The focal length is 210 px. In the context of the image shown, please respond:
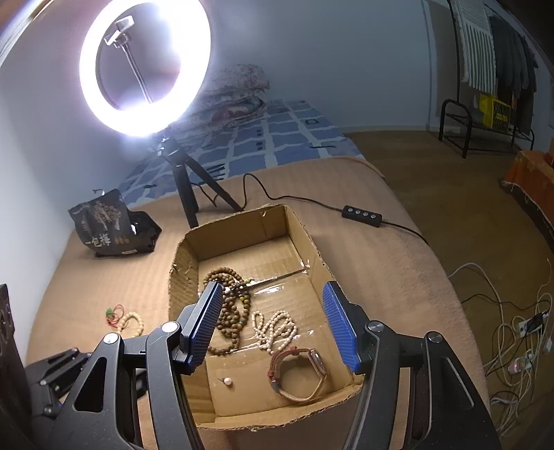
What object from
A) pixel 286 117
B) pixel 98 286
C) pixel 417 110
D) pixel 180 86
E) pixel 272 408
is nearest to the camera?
pixel 272 408

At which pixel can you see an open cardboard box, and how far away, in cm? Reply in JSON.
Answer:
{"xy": [187, 262], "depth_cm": 28.8}

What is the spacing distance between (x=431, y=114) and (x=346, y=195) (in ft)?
5.896

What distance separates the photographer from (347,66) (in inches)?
43.80

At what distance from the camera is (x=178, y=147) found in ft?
0.993

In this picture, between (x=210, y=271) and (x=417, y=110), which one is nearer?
(x=210, y=271)

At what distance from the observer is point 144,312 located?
0.279 metres

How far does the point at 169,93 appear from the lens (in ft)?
0.729

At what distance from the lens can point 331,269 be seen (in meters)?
0.281

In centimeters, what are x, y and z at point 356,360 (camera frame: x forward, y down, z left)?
(6.4, 4.8, -3.1)

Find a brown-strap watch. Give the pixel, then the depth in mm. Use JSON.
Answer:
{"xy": [299, 370], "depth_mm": 186}

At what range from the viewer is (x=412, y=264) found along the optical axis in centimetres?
25.4

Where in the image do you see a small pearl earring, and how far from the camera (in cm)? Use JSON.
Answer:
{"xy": [227, 381], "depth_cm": 18.4}

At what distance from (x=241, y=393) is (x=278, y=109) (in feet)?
4.256

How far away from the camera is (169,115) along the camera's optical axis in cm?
24.7

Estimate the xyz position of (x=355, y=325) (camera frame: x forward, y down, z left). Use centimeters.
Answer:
(7.8, 3.9, -3.4)

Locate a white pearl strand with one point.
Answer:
(275, 328)

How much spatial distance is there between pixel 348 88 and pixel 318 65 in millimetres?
284

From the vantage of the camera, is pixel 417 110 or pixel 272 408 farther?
pixel 417 110

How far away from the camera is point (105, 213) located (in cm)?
33.2

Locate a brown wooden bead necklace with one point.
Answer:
(232,307)

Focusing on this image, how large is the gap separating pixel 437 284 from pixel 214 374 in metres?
0.307

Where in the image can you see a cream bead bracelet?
(133, 322)
